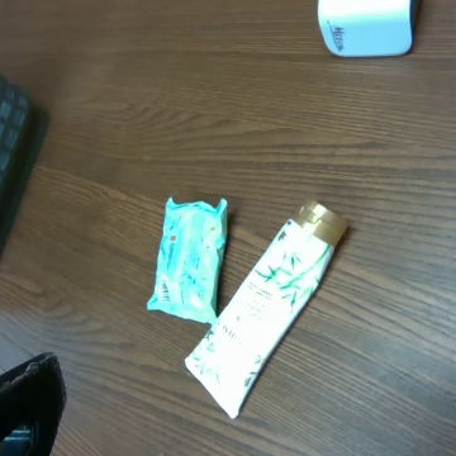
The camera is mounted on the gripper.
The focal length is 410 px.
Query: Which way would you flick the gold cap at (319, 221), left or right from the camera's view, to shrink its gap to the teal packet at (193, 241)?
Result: left
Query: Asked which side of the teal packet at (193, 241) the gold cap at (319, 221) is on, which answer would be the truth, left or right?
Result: right
